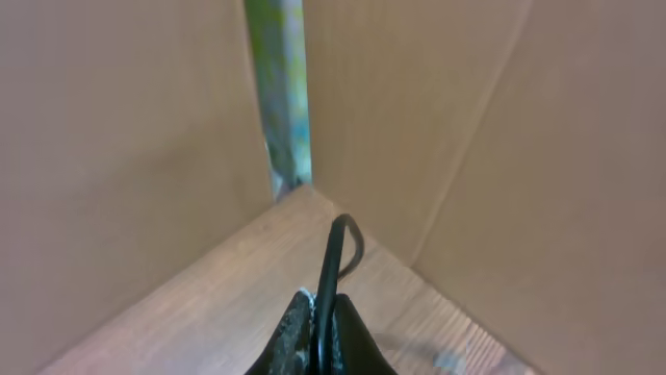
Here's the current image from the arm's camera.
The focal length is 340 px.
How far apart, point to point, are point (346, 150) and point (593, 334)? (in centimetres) around 31.4cm
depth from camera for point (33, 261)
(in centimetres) around 31.1cm
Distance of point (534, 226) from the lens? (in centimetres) around 28.4cm
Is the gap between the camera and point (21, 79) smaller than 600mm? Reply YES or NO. YES
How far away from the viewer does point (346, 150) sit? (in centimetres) around 43.9cm
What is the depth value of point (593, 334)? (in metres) around 0.303m
